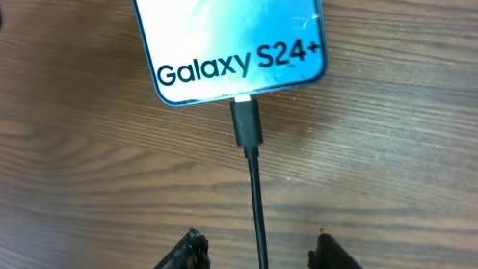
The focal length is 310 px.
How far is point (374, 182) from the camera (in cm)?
23.2
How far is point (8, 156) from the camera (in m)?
0.323
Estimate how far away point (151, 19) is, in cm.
12.3
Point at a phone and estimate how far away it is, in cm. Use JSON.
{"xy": [228, 14], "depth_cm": 11.8}
